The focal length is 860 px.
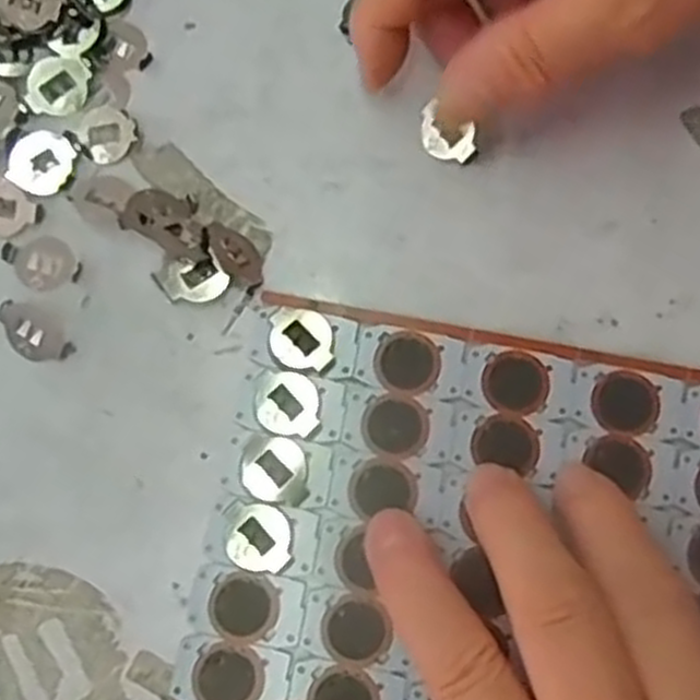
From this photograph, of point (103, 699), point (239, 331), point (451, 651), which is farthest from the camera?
point (239, 331)

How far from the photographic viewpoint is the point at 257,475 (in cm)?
22.6

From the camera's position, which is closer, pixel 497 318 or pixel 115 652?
pixel 115 652

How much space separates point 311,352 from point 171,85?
9.7cm

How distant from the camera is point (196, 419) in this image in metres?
0.236

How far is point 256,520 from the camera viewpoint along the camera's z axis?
0.223m

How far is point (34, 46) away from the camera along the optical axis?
0.859 ft

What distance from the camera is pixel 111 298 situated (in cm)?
24.6

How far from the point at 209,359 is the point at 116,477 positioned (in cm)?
4.1

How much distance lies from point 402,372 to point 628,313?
67mm

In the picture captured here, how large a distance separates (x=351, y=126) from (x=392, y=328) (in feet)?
0.216

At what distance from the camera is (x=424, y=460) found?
231 mm

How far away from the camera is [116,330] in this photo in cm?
24.4

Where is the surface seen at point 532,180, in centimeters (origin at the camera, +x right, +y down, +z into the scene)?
(5.4, -5.0, 25.6)

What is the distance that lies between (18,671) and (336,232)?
0.484 ft

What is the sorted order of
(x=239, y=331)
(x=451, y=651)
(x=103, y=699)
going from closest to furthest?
(x=451, y=651) → (x=103, y=699) → (x=239, y=331)

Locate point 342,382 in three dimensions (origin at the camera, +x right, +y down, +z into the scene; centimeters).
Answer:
(-0.2, 0.9, 23.6)

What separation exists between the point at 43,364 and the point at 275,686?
10.9 centimetres

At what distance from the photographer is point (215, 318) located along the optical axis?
24.4 cm

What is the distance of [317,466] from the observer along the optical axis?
0.229 metres

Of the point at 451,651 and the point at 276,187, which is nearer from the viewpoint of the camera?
the point at 451,651

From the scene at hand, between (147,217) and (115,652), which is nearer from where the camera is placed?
(115,652)

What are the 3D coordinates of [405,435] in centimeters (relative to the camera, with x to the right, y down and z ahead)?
(1.5, 2.3, 23.3)
